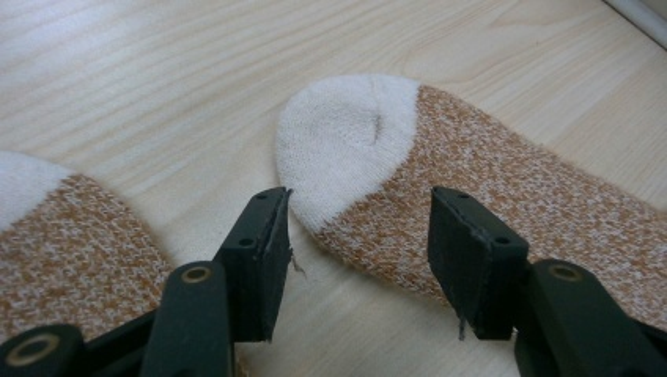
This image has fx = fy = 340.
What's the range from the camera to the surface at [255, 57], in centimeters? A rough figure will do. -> Approx. 16 cm.
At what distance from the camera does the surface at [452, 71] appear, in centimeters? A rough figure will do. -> Approx. 17 cm.
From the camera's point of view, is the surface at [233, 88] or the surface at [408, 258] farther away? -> The surface at [233, 88].
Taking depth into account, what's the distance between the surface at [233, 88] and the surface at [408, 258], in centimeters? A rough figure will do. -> Approx. 10 cm.
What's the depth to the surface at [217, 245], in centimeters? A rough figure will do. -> Approx. 12 cm.
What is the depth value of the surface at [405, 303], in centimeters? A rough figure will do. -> Approx. 13 cm.
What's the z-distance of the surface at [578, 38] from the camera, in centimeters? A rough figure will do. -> Approx. 20 cm.
